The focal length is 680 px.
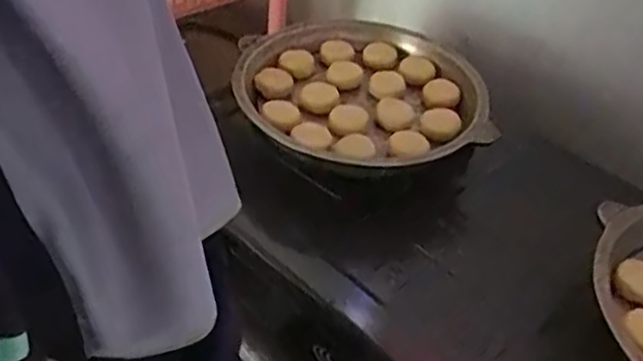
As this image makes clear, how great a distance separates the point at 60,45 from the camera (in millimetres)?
198

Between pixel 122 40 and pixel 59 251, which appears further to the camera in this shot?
pixel 59 251

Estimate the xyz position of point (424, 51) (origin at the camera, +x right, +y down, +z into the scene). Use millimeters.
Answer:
(118, -149, 776)

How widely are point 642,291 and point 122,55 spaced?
0.47 metres

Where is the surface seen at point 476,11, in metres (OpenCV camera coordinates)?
(0.209, -0.228, 0.911)

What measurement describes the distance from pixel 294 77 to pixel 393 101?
0.12 meters

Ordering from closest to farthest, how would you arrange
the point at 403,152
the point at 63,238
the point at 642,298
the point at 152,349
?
the point at 63,238 → the point at 152,349 → the point at 642,298 → the point at 403,152

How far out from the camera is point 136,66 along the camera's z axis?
21.7 centimetres

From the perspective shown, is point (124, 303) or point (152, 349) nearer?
point (124, 303)

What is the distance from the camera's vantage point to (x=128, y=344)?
282 mm

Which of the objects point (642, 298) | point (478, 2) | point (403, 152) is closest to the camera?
point (642, 298)

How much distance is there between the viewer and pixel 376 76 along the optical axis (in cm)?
74.1

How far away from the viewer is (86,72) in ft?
0.67

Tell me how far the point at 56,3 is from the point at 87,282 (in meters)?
0.11

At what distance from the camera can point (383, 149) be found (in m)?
0.64

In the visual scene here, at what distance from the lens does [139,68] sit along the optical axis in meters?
0.22

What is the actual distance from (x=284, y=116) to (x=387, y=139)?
0.11 meters

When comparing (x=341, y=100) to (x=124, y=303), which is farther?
(x=341, y=100)

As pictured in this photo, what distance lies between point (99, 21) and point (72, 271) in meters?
0.10

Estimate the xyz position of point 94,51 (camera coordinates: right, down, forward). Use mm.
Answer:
(-69, -39, 205)

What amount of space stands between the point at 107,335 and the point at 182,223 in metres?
0.06

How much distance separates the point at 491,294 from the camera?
67.7 cm

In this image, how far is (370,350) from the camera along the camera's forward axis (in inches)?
21.97
